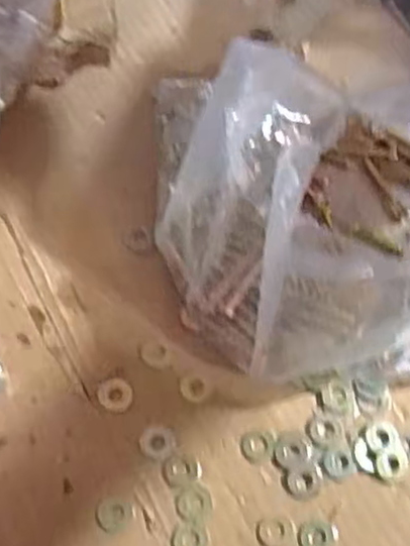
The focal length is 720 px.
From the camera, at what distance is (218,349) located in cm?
41.5

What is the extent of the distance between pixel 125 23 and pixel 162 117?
0.093 metres

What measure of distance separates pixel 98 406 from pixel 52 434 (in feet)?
0.098

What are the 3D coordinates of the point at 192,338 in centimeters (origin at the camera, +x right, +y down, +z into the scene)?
(-0.7, 3.9, 41.9)

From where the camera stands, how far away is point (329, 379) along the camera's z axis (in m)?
0.413

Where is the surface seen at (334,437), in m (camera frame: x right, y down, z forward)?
(0.074, 0.094, 0.400)

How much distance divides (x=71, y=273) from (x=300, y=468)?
0.593 ft

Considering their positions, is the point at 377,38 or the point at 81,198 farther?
the point at 377,38

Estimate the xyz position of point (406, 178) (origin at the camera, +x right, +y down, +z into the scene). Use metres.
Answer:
(0.134, -0.062, 0.479)

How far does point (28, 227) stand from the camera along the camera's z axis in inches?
17.85

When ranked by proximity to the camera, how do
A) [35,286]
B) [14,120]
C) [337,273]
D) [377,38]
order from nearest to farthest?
[337,273] < [35,286] < [14,120] < [377,38]

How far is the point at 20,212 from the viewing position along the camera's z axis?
1.499ft

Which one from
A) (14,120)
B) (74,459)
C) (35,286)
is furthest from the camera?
(14,120)

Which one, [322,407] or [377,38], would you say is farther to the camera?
[377,38]

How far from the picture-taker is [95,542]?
366 mm

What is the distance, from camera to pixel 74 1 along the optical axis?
532 mm

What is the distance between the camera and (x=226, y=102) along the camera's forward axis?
1.257 ft

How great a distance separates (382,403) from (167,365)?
0.417 ft

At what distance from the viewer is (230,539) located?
14.70 inches

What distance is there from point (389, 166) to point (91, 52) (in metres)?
0.223

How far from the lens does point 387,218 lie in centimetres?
46.9

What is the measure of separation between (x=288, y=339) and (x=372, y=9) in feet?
1.021

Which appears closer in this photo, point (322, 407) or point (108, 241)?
point (322, 407)
